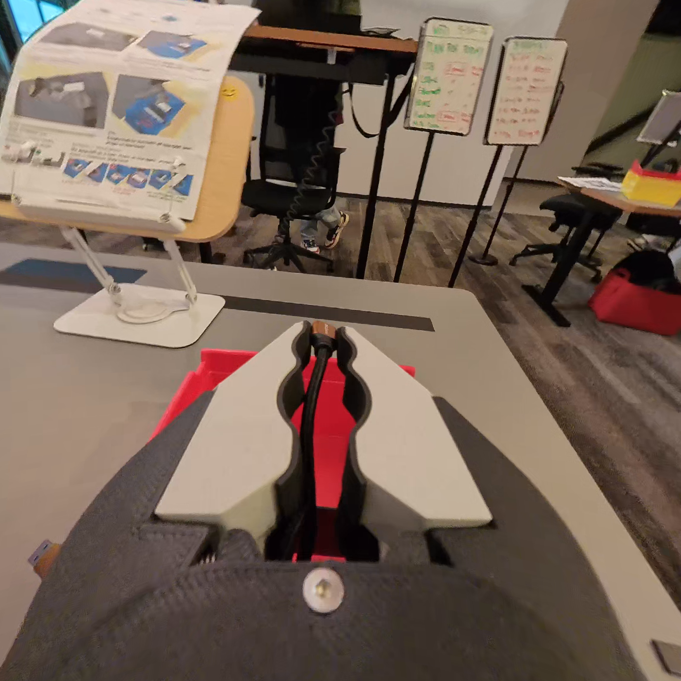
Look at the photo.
Where along the depth axis is the spot at pixel [203, 571], counting from the camera?
Answer: About 0.05m from the camera.
Find the real distance, not the image one, between the spot at pixel [585, 273] and the spot at pixel [467, 15].
Answer: My estimate is 2.86m.
Work out how far the spot at pixel [203, 571] is from the spot at pixel [175, 217].
Answer: The distance is about 0.45m.
